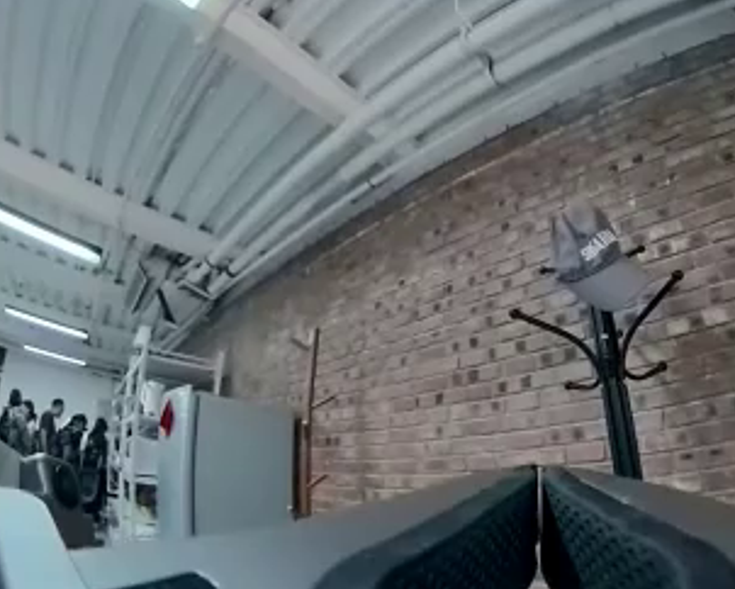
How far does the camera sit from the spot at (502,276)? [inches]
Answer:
The camera sees the spot at (502,276) at a depth of 49.0 in.
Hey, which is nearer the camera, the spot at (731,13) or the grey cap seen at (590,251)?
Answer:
Between the grey cap seen at (590,251) and the spot at (731,13), the nearer to the camera turns out to be the grey cap seen at (590,251).
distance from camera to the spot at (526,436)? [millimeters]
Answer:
From the viewpoint of this photo, the spot at (526,436) is 998 mm away.
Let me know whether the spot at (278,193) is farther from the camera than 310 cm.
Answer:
no
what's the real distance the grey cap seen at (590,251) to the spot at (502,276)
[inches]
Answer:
Going straight from the grey cap seen at (590,251) to the spot at (502,276) covers 28.0 in.
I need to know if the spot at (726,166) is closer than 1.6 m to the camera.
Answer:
yes
